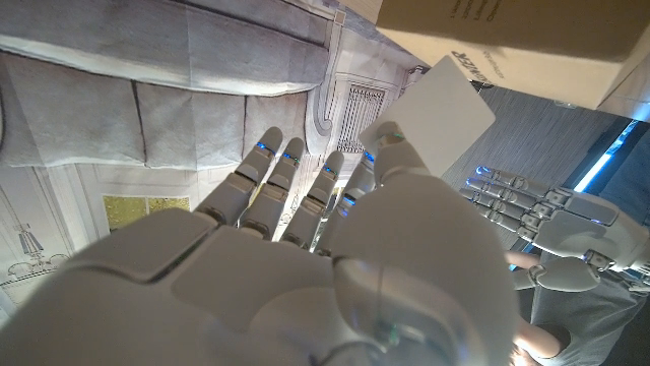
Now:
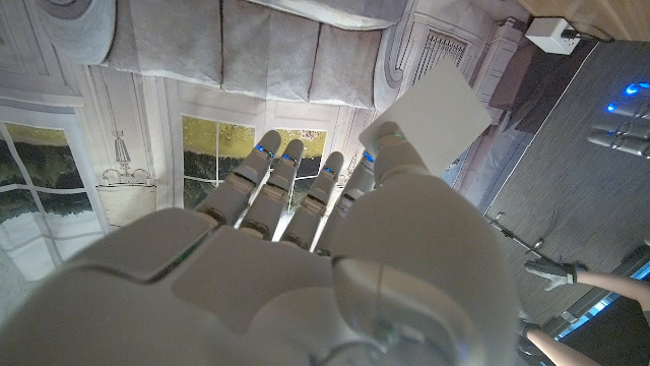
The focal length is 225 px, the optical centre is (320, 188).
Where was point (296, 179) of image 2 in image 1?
hidden
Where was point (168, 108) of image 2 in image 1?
[84, 192]
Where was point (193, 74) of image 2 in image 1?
[111, 156]
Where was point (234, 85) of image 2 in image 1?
[160, 162]
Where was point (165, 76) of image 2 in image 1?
[76, 162]
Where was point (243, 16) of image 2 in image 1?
[161, 100]
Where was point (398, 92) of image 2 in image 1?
[329, 138]
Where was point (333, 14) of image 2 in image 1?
[258, 86]
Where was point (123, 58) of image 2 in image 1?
[18, 154]
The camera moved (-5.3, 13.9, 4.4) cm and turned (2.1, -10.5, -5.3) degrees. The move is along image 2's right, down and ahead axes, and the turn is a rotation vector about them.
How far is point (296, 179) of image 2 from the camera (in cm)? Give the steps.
Same point in image 1: hidden, so can't triangulate
Depth ≈ 62.3 cm
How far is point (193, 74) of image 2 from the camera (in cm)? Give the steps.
Same point in image 1: (111, 156)
Lens distortion: small, but non-square pixels can throw off triangulation
Depth ≈ 44.8 cm
